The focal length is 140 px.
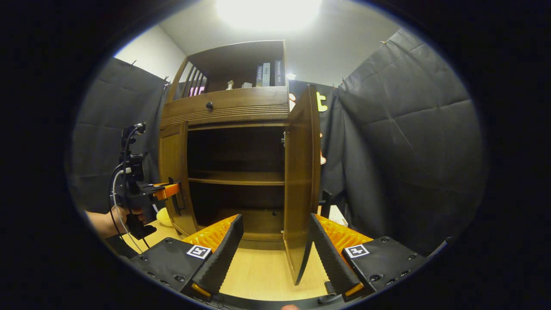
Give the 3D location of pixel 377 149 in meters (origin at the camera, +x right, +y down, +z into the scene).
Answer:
(0.620, -0.063, 0.689)

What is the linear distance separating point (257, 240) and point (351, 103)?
1266mm

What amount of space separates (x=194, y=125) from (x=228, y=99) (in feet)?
0.563

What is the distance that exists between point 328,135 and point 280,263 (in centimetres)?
116.0

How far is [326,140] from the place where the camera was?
1.187 metres

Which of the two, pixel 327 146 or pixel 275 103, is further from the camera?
pixel 327 146

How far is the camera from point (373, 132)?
71.1cm

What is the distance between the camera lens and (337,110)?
1.211m

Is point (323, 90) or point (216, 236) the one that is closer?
point (216, 236)

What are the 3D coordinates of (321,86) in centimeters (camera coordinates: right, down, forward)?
(49.6, -89.9, 129.0)

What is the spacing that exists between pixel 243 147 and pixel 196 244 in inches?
30.25

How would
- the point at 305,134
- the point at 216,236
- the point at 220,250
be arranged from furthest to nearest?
1. the point at 305,134
2. the point at 216,236
3. the point at 220,250

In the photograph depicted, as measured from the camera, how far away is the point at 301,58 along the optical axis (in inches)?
47.31

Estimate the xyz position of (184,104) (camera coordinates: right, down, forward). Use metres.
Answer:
(-0.379, -0.252, 0.439)

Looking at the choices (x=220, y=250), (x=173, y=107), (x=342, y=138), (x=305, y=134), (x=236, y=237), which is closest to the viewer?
(x=220, y=250)

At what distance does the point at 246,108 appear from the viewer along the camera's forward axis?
441mm

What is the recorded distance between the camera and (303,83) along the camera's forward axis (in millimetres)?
1285

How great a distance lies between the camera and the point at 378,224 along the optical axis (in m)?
0.600

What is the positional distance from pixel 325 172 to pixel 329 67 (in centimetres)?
139.3

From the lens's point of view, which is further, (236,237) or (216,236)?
(236,237)

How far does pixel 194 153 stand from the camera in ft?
2.456

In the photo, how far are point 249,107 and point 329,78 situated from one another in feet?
4.561

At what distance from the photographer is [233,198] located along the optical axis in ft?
2.863
